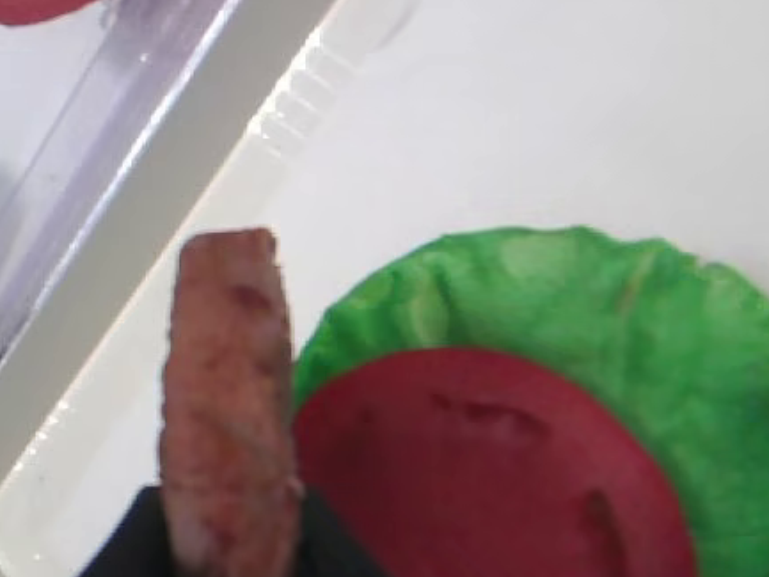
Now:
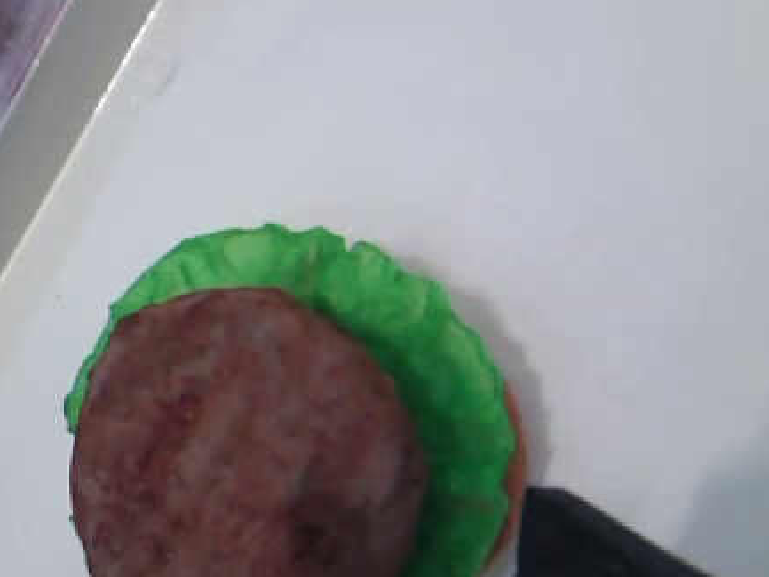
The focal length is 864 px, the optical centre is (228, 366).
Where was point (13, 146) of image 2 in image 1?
[192, 108]
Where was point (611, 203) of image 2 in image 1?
out of view
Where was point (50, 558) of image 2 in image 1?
out of view
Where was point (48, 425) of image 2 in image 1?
hidden
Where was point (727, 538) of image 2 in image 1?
out of view
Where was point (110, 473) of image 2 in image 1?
hidden
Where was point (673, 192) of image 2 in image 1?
out of view
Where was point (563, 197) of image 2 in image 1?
out of view
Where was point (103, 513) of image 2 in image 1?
out of view
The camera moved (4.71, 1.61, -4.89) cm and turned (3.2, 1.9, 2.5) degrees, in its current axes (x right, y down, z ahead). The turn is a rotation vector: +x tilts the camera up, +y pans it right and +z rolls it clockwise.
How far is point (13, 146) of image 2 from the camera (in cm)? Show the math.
In image 1: (192, 108)
Lens distortion: small
Corrected for the turn = (192, 108) rotated by (-3.2, -1.9, -2.5) degrees = (154, 162)
Disparity in x = 154 - 13 = 141 px
Pixels from centre = 154 - 228 = -74 px
Depth = (focal length · move right - pixels from centre · move ahead) / disparity = (864 · 4.71 - (-74) · (-4.89)) / 141 = (4069.44 - 361.86) / 141 = 3707.58 / 141 = 26.3 cm
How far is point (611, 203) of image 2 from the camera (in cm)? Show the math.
In image 1: out of view, so can't triangulate
Estimated depth ≈ 19.7 cm
